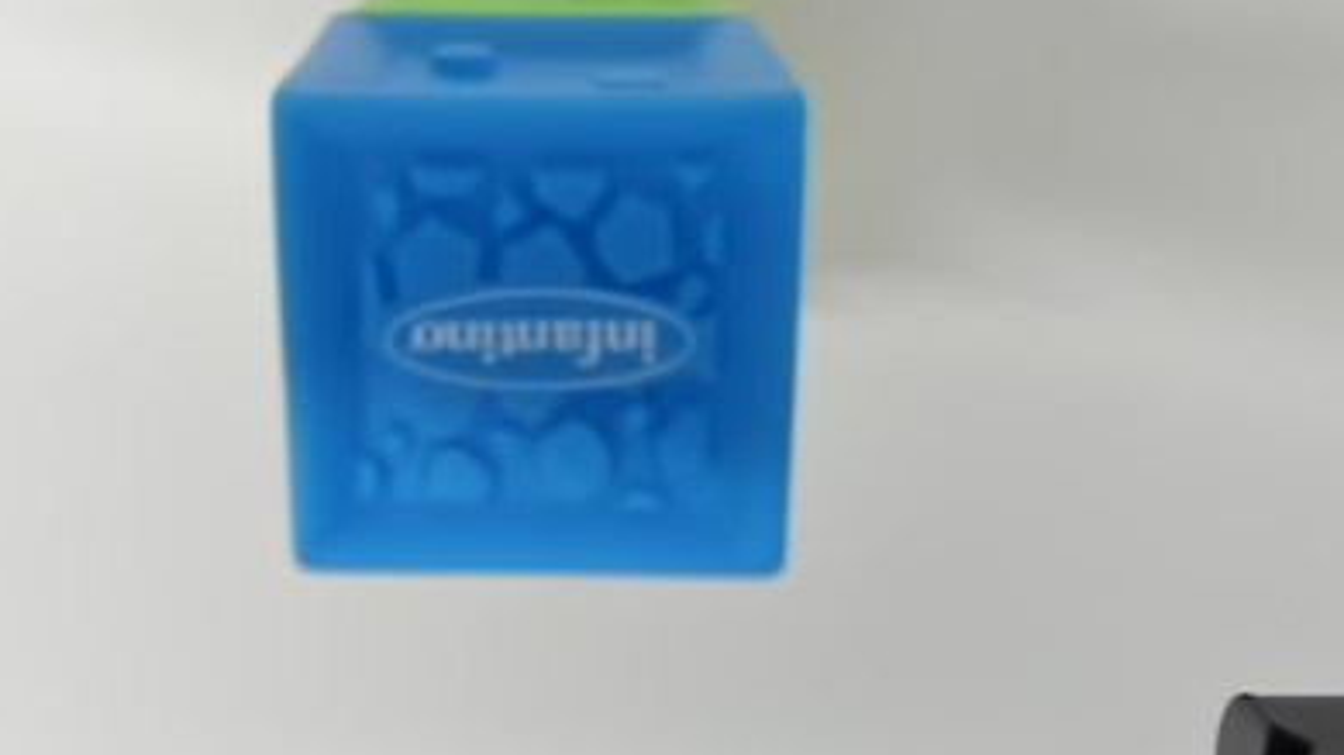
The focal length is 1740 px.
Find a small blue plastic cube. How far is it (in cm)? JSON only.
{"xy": [535, 212], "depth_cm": 17.7}
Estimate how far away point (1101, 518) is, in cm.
30.0
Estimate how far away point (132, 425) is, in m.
0.29
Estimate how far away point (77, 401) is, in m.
0.29
